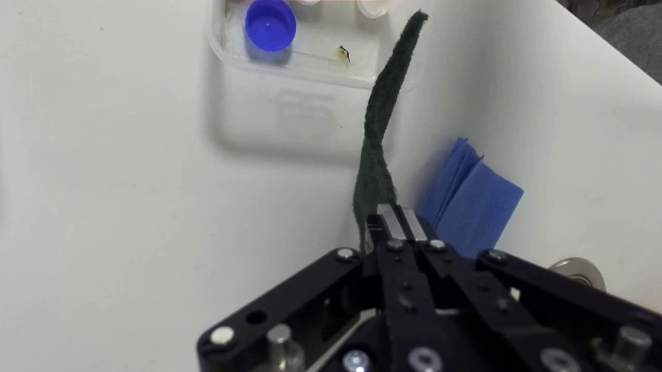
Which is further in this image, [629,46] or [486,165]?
[629,46]

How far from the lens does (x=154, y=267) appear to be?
0.299 meters

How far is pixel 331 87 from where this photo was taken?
13.02 inches

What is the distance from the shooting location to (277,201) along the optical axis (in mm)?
331

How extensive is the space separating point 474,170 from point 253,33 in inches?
10.01

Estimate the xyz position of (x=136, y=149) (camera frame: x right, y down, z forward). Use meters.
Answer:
(-0.144, -0.028, 0.278)

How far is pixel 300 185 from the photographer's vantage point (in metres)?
0.337

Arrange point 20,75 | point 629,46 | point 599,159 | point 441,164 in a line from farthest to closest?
point 629,46 > point 599,159 > point 441,164 > point 20,75

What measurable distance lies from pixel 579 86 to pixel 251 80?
407mm

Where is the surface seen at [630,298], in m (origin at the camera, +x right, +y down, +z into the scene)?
(0.486, 0.181, 0.619)

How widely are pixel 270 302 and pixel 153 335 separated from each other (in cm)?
26.4

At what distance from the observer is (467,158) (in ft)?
1.287

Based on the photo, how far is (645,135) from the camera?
1.792 ft

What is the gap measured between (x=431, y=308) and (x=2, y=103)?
29.0 centimetres

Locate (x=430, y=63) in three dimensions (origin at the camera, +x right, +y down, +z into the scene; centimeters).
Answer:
(9.5, -12.0, 36.8)

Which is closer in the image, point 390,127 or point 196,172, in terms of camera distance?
point 196,172

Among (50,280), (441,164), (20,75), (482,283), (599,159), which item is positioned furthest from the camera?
(599,159)

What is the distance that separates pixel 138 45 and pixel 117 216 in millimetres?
125

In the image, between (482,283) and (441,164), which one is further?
(441,164)

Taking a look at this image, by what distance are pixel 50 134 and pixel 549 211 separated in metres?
0.529

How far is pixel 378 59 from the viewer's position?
0.344m

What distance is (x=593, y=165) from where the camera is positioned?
1.668 ft

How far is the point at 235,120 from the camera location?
0.993ft
